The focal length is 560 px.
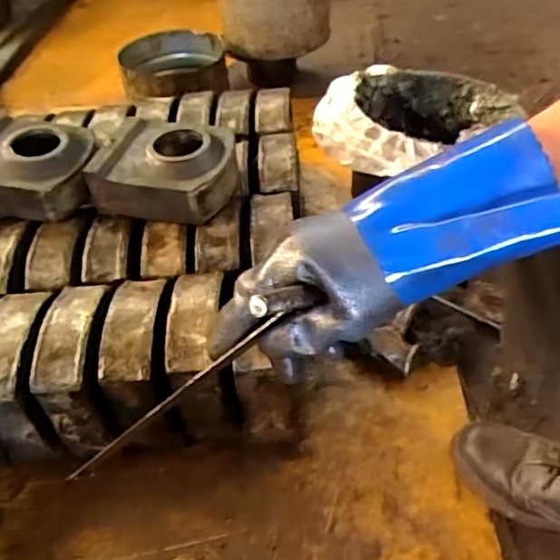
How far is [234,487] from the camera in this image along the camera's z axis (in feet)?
2.309

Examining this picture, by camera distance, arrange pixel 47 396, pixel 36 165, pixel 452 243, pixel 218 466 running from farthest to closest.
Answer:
pixel 36 165
pixel 218 466
pixel 47 396
pixel 452 243

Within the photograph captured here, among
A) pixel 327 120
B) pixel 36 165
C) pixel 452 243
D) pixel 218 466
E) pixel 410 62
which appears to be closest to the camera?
pixel 452 243

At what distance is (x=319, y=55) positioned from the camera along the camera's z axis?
1729 mm

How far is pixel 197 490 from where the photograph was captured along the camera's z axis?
0.705 m

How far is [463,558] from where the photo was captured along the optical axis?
0.625m

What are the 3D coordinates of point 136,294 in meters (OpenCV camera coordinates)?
(-0.182, 0.018, 0.710)

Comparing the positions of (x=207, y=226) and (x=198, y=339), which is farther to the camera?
(x=207, y=226)

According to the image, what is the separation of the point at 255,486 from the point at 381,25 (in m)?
1.702

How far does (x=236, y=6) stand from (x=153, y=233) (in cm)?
88.1

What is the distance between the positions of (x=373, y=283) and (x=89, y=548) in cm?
54.7

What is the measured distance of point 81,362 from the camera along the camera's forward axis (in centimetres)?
64.2

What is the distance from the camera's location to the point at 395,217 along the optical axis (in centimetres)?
31.8

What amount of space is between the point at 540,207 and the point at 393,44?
1.695 metres

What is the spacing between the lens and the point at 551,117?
336 mm

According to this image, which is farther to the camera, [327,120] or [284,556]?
[327,120]

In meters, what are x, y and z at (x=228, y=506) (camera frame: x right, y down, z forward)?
(-0.063, 0.280, 0.689)

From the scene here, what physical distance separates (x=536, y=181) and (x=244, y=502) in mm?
542

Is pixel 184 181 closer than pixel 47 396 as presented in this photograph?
No

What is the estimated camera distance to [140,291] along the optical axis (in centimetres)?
71.4

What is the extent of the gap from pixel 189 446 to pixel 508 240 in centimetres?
56.0

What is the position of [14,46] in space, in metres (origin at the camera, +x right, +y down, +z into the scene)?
(-0.861, -0.758, 1.819)

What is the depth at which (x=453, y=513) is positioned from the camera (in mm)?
665
